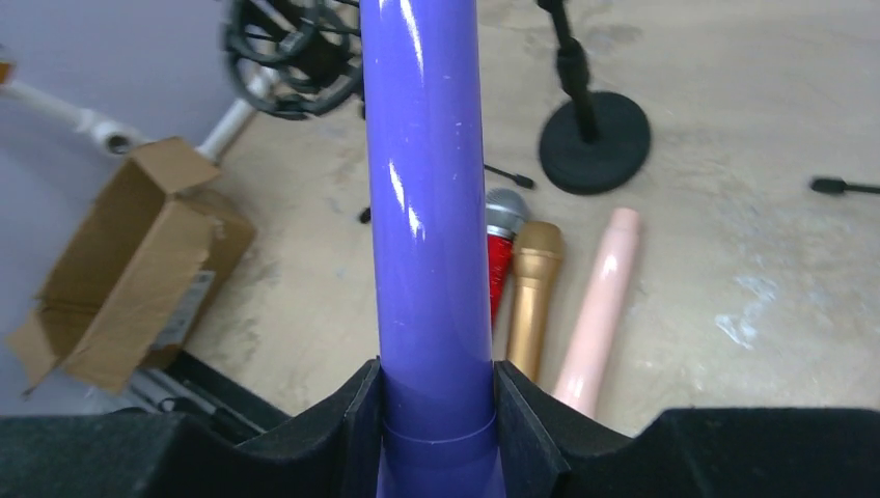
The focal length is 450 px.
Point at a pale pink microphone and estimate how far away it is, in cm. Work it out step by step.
Pixel: (578, 383)
Opposite edges: (582, 306), (620, 316)
Size in pixels = sqrt((620 - 582)**2 + (316 - 306)**2) = 39 px
Actual size ~ 3.3 cm
Depth = focal length * actual size / size in pixels = 450 * 3.3 / 39 = 38.1 cm
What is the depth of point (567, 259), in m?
0.440
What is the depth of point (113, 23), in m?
0.602
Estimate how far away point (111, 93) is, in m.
0.622
